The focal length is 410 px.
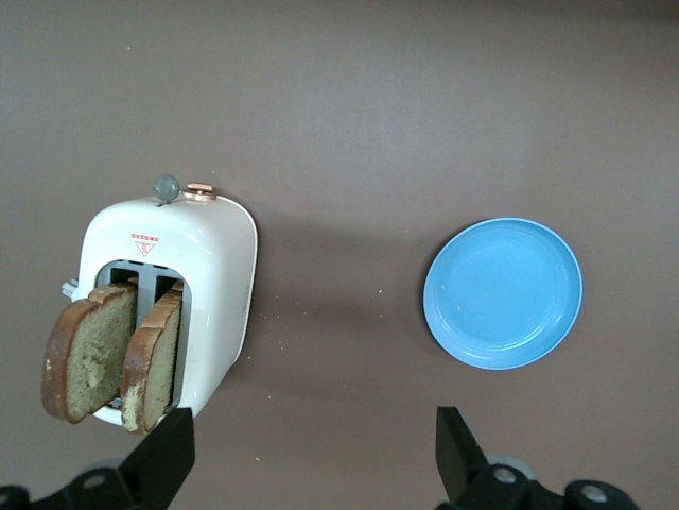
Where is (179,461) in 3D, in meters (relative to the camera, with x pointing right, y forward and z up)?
(-0.055, 0.137, -0.068)

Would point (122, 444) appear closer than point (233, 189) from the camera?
No

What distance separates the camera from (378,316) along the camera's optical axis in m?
0.54

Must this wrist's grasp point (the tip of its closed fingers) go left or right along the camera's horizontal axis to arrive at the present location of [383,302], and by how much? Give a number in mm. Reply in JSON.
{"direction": "right", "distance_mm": 63}

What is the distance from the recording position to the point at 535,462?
0.59m

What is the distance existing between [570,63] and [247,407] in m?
0.60

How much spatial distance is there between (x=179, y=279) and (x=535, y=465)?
55.0 cm

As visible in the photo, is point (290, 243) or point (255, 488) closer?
point (290, 243)

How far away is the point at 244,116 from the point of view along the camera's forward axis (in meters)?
0.49

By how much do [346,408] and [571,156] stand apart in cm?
43.8

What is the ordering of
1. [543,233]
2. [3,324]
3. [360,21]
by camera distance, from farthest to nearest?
[3,324], [543,233], [360,21]

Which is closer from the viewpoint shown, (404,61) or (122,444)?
(404,61)

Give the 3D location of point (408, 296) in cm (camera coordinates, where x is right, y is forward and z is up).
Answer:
(8.6, 53.8, -4.9)

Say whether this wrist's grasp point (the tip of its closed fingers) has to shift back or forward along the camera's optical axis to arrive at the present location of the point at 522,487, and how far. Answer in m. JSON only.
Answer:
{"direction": "back", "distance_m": 0.065}

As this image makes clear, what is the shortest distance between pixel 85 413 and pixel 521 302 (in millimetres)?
492

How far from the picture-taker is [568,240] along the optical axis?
1.716 feet

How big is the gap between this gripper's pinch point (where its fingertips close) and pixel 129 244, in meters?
0.27

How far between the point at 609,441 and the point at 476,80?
528mm

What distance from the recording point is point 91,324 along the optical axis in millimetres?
328

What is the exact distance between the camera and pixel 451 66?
482 mm

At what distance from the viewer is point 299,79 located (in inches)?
19.08

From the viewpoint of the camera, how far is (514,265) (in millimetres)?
523

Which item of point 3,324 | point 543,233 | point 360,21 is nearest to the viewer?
point 360,21

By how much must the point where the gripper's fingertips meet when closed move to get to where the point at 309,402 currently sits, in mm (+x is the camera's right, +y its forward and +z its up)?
(-36, 404, -135)

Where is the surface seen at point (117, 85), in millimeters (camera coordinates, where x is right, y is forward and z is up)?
(-269, 486, 207)

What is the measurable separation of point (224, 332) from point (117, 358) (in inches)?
3.90

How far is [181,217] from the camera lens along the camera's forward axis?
1.196 ft
